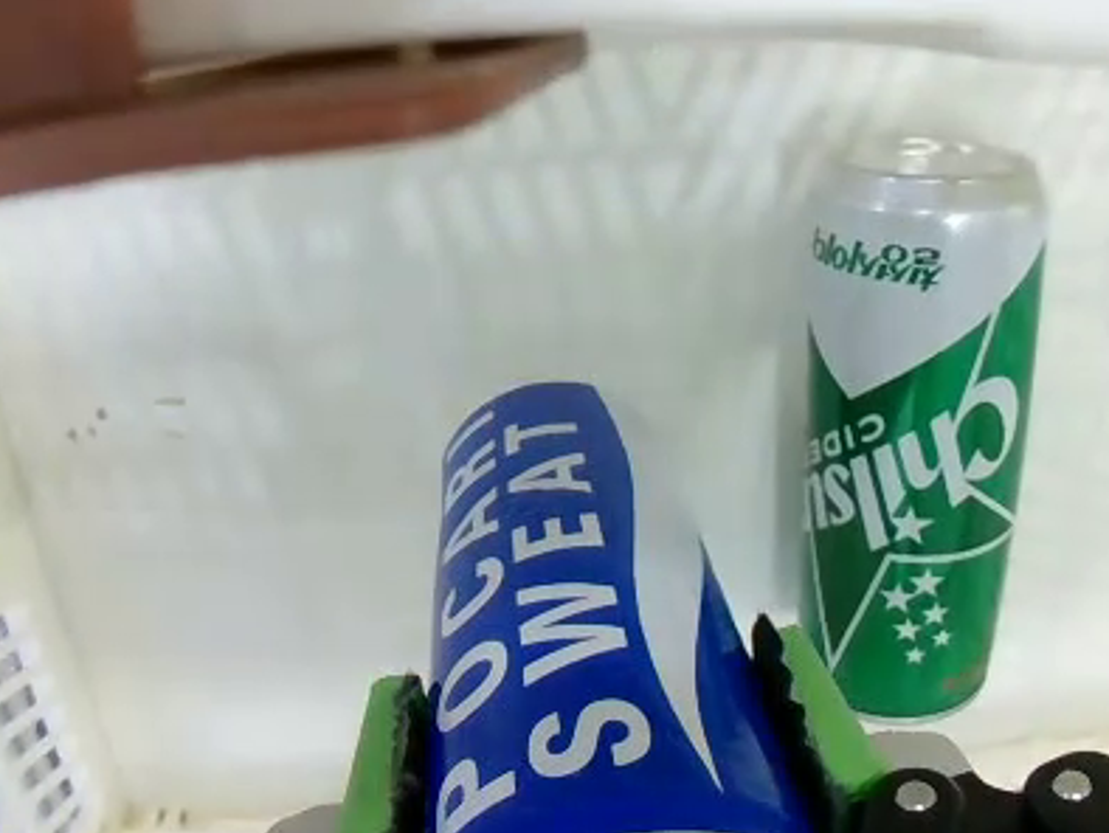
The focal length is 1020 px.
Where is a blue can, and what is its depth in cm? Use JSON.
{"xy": [575, 682], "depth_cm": 11.7}
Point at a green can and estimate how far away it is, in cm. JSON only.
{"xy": [919, 465], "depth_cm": 20.5}
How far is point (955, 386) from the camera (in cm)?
19.7
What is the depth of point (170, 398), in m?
0.250
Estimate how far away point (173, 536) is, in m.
0.266
